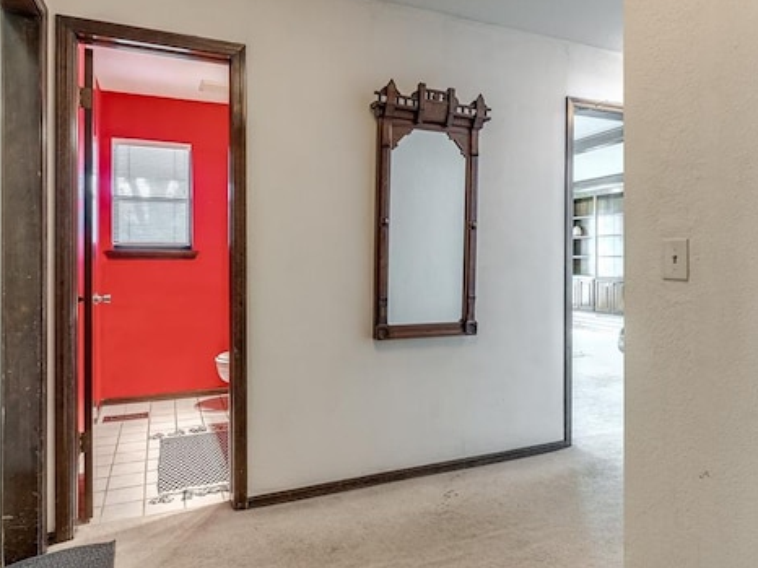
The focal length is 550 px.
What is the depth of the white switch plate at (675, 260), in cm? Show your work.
Opposite edges: (675, 238), (675, 281)
Real size ≈ 13.0 cm
Size in the image = 281 - 238 = 43 px
Depth = focal length * real size / size in the image = 550 * 13.0 / 43 = 166.3 cm
